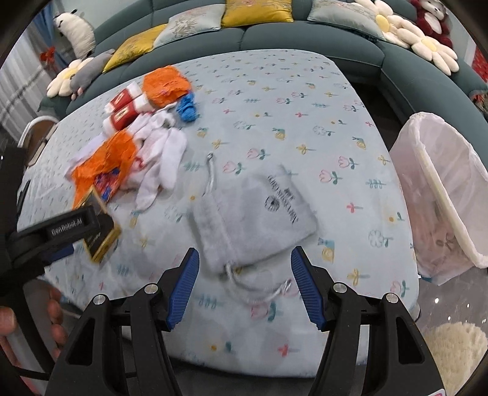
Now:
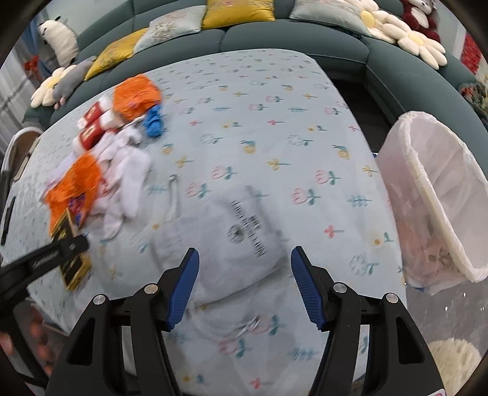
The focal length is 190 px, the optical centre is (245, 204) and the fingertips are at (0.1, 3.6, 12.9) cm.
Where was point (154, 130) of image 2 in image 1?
[189, 115]
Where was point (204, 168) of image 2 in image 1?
[239, 149]
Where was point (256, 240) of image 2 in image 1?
[290, 209]
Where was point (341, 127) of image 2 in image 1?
[358, 122]
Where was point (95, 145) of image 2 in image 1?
[128, 126]
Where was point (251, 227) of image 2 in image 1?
[285, 197]
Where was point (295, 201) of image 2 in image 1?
[321, 180]
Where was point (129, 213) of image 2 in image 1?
[167, 184]
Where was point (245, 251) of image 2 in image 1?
[280, 218]
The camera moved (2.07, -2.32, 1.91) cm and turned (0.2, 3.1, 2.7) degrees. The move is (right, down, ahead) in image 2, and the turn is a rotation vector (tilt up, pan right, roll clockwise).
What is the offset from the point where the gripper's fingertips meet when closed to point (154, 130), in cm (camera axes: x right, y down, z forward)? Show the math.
In image 1: (189, 115)
Lens distortion: too large to triangulate
Depth by eye ≈ 20.8 cm
Right of the camera ≈ -11.5 cm
Down from the camera ≈ -9.4 cm
Offset = (right, down, depth) − fingertips = (-11.5, -9.4, 20.8) − (0.1, 3.6, 12.9) = (-11.6, -13.0, 7.9) cm
Between the fingers? no
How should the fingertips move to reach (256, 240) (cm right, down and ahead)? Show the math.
In image 1: (290, 209)
Lens distortion: small
With the camera's turn undone = (290, 209) rotated by (-0.2, -3.1, -2.7) degrees = (279, 208)
Parallax in y = 208 − 240 = -32 px
Pixels from centre = 208 − 204 = 4 px
Depth = (focal length × move down − pixels from centre × move ahead) / parallax = (190 × (-2.32) − 4 × 1.91) / (-32) = (-440.8 − 7.64) / (-32) = -448.44 / (-32) = 14.0 cm
Right of the camera = (x − centre x) × depth / focal length = (256 − 245) × 14.0 / 190 = 0.8 cm
Down from the camera = (y − centre y) × depth / focal length = (240 − 204) × 14.0 / 190 = 2.7 cm
Offset = (right, down, depth) − fingertips = (0.8, 2.7, 14.0) − (0.1, 3.6, 12.9) = (0.7, -0.9, 1.1) cm
Between the fingers? maybe
